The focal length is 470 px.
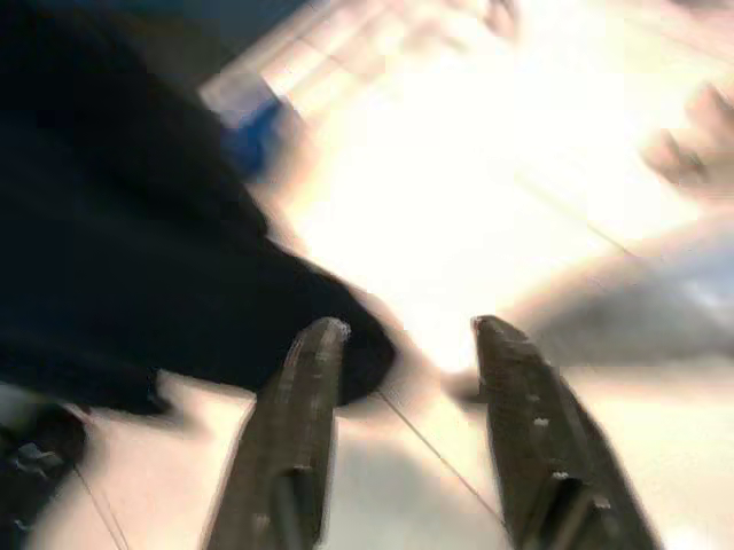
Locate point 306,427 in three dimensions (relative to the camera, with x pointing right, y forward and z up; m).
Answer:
(-0.010, 0.074, -0.025)

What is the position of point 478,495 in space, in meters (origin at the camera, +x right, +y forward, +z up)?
(0.164, 0.692, -0.335)

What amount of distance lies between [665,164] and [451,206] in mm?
376

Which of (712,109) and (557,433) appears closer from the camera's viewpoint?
(557,433)

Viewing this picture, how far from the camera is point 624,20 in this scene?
3.122 ft

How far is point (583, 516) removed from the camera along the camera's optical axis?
6.8cm

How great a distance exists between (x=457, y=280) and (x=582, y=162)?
32.7cm

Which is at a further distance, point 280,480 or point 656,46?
point 656,46

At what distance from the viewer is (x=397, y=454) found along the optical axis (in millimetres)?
746

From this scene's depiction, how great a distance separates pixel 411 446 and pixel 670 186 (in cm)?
61.9

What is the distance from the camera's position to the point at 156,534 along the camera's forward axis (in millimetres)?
783

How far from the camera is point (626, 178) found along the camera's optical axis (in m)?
0.819

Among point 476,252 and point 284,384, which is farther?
point 476,252

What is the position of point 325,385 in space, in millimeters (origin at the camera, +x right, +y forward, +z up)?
(-8, 86, -21)

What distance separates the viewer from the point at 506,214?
0.873 meters

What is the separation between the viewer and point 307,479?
0.068m

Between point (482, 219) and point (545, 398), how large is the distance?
2.719 ft

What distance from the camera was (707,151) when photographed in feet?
2.530

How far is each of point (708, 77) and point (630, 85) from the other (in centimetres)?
12.2

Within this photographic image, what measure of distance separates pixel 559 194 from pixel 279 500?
35.02 inches

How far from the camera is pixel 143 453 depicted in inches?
32.85
